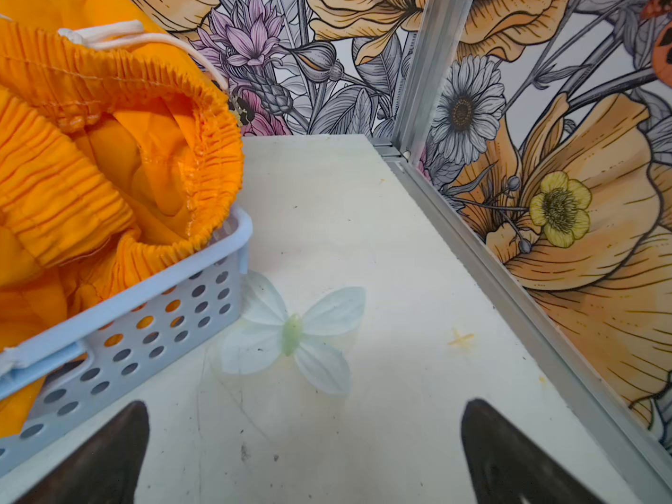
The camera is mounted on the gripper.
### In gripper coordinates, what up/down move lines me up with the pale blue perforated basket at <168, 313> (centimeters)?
down 2.4 centimetres

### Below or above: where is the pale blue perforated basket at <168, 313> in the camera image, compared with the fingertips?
above

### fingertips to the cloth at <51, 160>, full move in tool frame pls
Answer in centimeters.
left 11.7 centimetres; up 5.0 centimetres; forward 8.8 centimetres

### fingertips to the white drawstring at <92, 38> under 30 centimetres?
yep

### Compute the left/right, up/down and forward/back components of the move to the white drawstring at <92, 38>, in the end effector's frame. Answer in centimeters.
left 12.8 centimetres; up 10.1 centimetres; forward 16.4 centimetres

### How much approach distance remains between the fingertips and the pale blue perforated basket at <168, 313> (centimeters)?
7.4 centimetres

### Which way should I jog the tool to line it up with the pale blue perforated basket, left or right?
left

